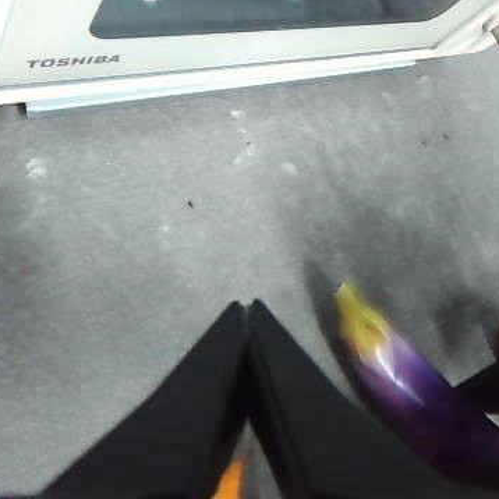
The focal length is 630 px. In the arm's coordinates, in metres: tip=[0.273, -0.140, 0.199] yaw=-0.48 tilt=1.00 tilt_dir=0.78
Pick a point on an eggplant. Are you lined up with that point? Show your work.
Eggplant: pixel (410, 381)
Going straight down, the gripper lands at: (63, 453)
Error right in the image ≈ 0.158 m
Error up in the image ≈ 0.038 m
Image right, in the arm's axes = (cos(yaw), sin(yaw)) = (cos(-0.48), sin(-0.48)) = (0.887, -0.462)
Image up, in the arm's axes = (-sin(yaw), cos(yaw)) = (0.462, 0.887)
Move = error right × image right + error up × image up = 0.158 × (0.887, -0.462) + 0.038 × (0.462, 0.887) = (0.158, -0.039) m
Target = tip + move = (0.273, -0.140) + (0.158, -0.039) = (0.431, -0.179) m
Distance to move = √(0.158² + (-0.039)²) = 0.163 m
Lined up (within 0.02 m)? 0.163 ≥ 0.02, so no
